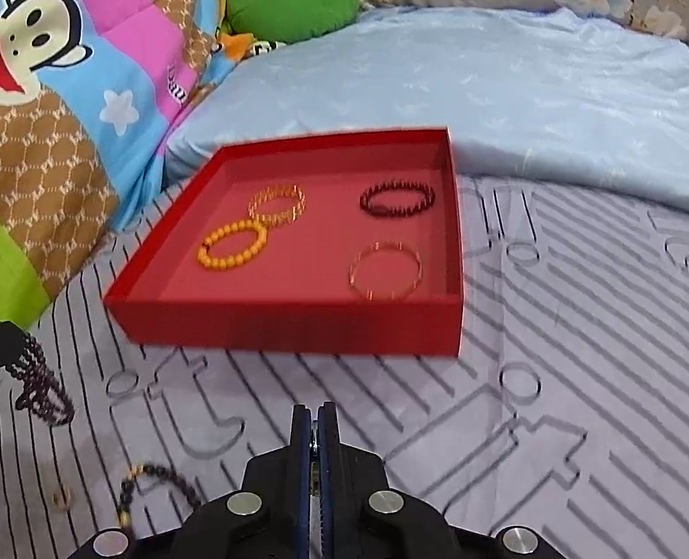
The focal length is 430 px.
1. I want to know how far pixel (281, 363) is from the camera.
26.6 centimetres.
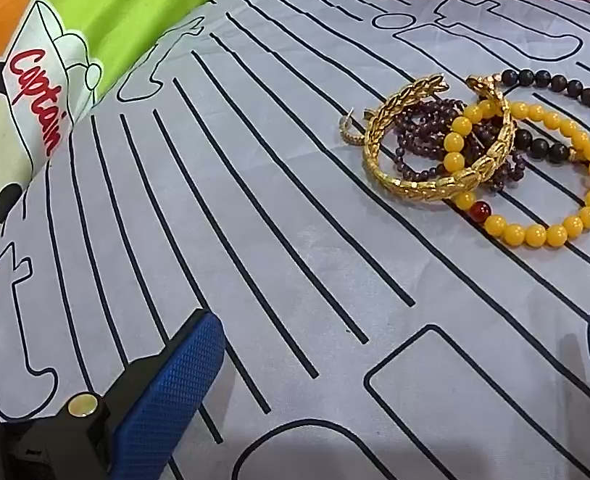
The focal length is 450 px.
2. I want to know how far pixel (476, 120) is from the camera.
15.2 centimetres.
